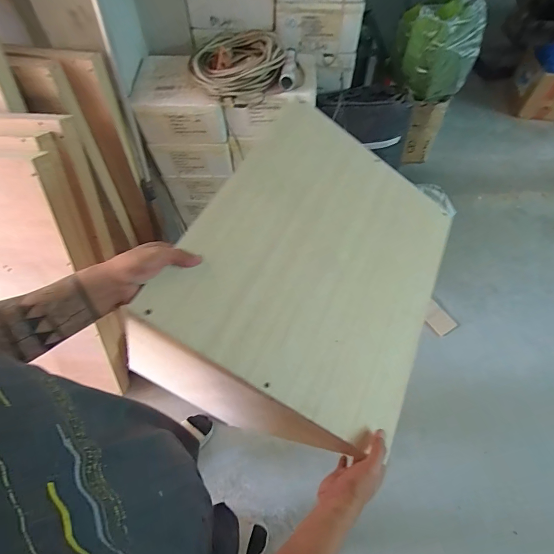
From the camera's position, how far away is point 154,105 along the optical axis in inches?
44.45

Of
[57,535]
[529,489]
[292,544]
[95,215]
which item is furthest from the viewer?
[529,489]

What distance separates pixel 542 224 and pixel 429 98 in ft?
3.27

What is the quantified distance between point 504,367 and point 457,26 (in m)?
1.39

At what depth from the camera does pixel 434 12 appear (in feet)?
4.09

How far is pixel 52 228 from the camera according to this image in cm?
93.9

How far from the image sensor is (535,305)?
1.59m

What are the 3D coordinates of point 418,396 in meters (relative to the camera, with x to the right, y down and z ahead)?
(0.629, 0.532, 1.481)

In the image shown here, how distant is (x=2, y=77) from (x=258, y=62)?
763 millimetres

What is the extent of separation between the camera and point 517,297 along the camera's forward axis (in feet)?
5.29

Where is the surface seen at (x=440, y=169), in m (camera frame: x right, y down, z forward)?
(0.897, -0.586, 1.820)

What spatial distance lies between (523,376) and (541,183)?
1.14m

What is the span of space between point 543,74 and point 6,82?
2.36 m

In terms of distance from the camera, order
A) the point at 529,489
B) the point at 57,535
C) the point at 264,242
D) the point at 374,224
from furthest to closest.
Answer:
the point at 529,489
the point at 374,224
the point at 264,242
the point at 57,535

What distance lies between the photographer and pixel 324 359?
1.784 feet

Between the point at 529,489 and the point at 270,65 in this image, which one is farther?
the point at 529,489

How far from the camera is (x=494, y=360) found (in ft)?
4.80

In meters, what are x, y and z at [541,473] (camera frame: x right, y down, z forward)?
(0.995, 0.736, 1.249)

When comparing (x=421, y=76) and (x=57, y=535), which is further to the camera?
(x=421, y=76)

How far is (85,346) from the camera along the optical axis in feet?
3.65

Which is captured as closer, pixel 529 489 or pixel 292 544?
pixel 292 544

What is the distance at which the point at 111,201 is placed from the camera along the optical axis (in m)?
1.32

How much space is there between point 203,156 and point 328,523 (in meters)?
1.27
